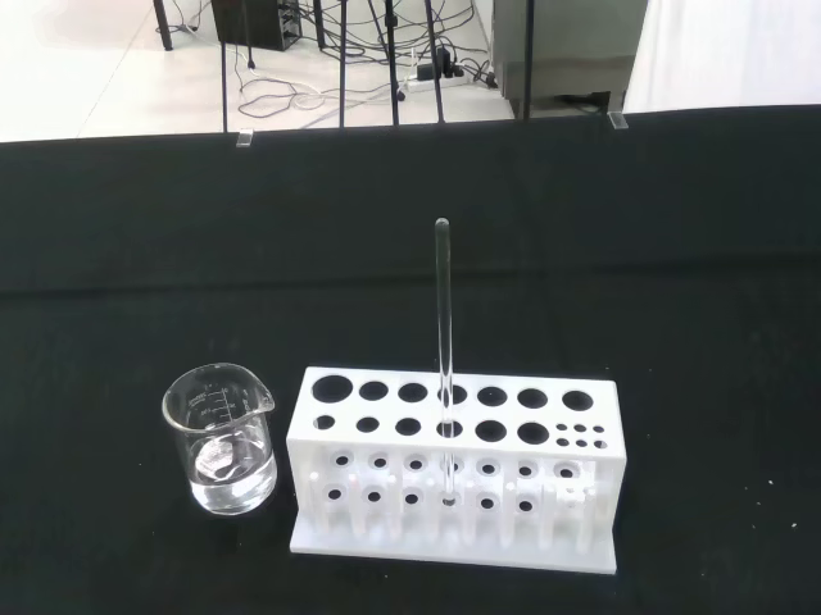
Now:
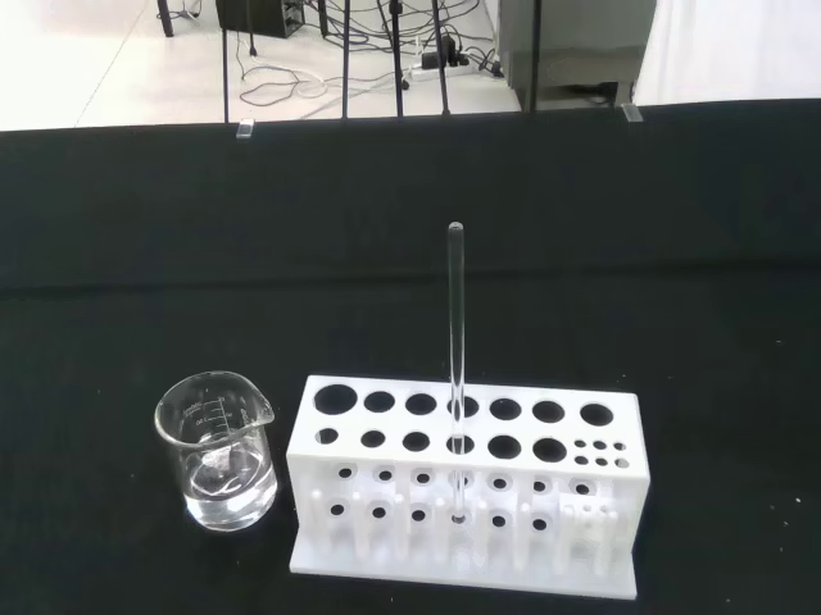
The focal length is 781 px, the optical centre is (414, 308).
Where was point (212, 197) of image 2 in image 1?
[213, 204]
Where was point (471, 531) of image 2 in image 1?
[460, 511]
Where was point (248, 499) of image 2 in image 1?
[250, 484]
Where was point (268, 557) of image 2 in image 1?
[269, 539]
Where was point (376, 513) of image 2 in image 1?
[371, 497]
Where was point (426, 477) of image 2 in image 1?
[419, 463]
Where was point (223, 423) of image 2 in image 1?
[226, 413]
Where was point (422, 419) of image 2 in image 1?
[414, 406]
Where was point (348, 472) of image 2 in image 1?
[344, 460]
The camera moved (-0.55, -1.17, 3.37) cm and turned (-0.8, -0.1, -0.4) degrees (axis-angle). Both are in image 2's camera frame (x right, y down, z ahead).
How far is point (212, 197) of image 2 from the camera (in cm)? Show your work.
Match in image 1: (213, 204)
Lens distortion: small
Corrected for the turn = (213, 204) rotated by (0.8, 0.1, 0.4) degrees = (215, 192)
Disparity in y = 192 - 197 = -5 px, too small to triangulate
Depth ~ 87.6 cm
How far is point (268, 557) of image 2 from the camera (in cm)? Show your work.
Match in image 1: (269, 539)
Lens distortion: small
Corrected for the turn = (269, 539) rotated by (0.8, 0.1, 0.4) degrees = (269, 526)
Disparity in y = 526 - 557 = -31 px
Pixels from centre = 526 - 308 = 218 px
Depth = (focal length * move down - pixels from centre * move ahead) / disparity = (781 * (-1.17) - 218 * 3.37) / (-31) = (-913.77 - 734.66) / (-31) = -1648.43 / (-31) = 53.2 cm
